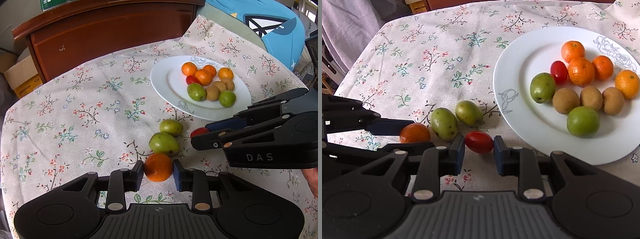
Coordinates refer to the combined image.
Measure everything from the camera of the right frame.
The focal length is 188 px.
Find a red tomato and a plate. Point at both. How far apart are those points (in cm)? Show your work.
Red tomato: at (479, 142), depth: about 14.3 cm
Plate: at (513, 80), depth: about 21.4 cm
Offset across the image: about 6.7 cm
Depth offset = 21.4 - 14.3 = 7.1 cm
Distance = sqrt(offset across the image^2 + depth offset^2) = sqrt(6.7^2 + 7.1^2) = 9.8 cm
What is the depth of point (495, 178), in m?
0.16
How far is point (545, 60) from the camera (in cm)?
23.0
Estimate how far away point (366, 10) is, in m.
0.46
